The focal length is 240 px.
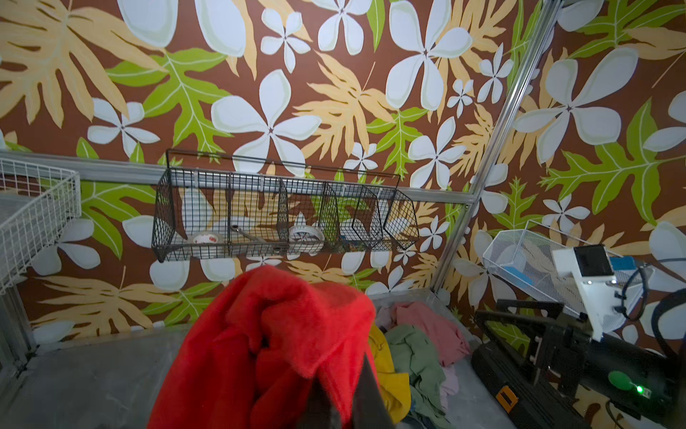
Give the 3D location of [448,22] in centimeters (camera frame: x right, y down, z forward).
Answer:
(26.0, -43.0, 58.3)

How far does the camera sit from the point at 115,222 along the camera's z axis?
1.635ft

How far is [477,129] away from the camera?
0.768 meters

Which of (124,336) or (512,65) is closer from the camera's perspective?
(124,336)

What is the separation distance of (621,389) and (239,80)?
66.0cm

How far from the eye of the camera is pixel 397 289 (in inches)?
37.85

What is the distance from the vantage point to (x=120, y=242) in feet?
1.695

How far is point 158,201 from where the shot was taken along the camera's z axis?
0.494m

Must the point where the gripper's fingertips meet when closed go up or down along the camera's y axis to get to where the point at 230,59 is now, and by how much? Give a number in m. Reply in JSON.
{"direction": "up", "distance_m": 0.320}

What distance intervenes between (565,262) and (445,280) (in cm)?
79.3

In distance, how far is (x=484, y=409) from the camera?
0.606 m

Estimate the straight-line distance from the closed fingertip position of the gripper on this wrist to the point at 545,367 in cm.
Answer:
26.4

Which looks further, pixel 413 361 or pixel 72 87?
pixel 413 361

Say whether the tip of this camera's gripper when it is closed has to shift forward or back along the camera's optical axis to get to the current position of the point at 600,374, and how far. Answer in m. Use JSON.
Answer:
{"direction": "forward", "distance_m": 0.141}

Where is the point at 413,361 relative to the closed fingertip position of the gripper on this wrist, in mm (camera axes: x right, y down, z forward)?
(170, 278, 471)

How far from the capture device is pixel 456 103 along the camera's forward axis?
2.275 feet

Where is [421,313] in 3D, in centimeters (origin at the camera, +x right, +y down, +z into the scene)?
(23.8, 28.5, 72.1)

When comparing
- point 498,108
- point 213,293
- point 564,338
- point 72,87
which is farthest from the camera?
point 498,108

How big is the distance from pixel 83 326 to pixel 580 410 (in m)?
1.227

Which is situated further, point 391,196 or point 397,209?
point 397,209

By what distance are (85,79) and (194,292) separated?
0.468m

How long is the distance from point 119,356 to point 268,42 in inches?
27.81

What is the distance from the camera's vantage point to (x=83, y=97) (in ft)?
1.320

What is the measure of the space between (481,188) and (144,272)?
103.1cm

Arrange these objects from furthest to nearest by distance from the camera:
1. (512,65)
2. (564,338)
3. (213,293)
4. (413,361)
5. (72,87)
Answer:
(512,65), (213,293), (413,361), (72,87), (564,338)

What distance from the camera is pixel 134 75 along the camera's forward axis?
41.4cm

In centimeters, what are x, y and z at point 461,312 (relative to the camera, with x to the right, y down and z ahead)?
(46.5, 36.6, 93.5)
